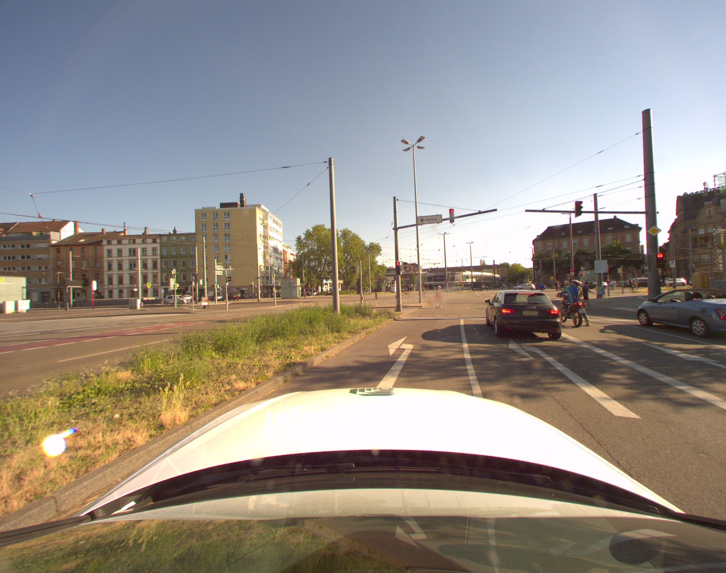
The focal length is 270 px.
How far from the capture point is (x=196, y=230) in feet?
223

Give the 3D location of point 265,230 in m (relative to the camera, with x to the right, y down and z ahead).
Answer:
(-27.31, -14.26, 72.62)

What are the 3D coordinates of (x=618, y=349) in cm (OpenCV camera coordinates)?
(590, 150, 640)

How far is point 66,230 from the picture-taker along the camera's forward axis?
71696 mm

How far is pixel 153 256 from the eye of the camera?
68110 millimetres

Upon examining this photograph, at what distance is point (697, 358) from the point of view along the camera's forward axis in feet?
18.3

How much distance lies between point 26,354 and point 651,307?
788 inches

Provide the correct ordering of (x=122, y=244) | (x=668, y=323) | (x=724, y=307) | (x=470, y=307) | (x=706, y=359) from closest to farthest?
(x=706, y=359) → (x=724, y=307) → (x=668, y=323) → (x=470, y=307) → (x=122, y=244)

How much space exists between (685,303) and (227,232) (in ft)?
249

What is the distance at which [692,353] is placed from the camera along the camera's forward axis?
5936 millimetres

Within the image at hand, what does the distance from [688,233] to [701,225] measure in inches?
112

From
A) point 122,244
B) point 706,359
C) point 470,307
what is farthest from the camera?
point 122,244

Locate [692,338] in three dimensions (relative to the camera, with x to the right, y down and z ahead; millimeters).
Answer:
(9067, 1495, 7593)

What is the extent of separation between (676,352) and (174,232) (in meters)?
91.8

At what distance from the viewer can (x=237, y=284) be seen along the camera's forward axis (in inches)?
2655

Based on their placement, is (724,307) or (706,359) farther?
(724,307)

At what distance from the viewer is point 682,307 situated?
850 cm

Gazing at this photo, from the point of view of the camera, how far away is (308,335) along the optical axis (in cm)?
853

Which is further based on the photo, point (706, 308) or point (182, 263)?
point (182, 263)

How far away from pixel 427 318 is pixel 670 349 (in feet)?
26.3

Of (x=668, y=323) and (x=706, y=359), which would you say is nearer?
(x=706, y=359)

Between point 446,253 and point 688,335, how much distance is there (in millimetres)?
56550

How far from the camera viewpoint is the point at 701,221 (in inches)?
2838
